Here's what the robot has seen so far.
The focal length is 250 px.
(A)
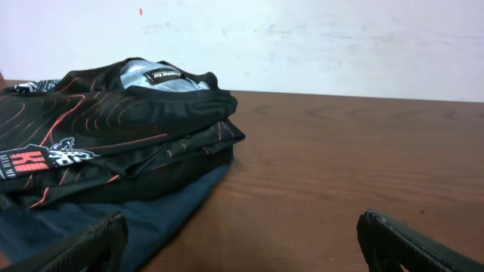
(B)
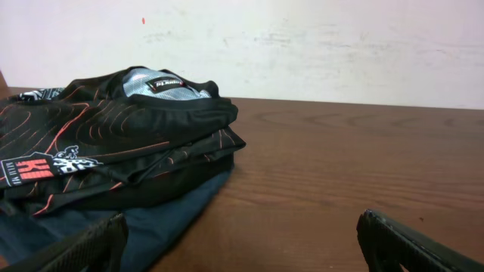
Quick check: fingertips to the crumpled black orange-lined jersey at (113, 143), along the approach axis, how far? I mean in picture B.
approximately 0.132 meters

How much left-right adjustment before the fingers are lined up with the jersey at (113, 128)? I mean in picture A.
left: 0.126 meters

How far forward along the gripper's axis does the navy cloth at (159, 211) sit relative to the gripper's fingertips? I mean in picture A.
approximately 0.111 meters

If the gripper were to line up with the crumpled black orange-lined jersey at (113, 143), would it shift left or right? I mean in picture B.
left

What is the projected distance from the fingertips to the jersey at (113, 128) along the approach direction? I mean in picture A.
approximately 0.146 meters

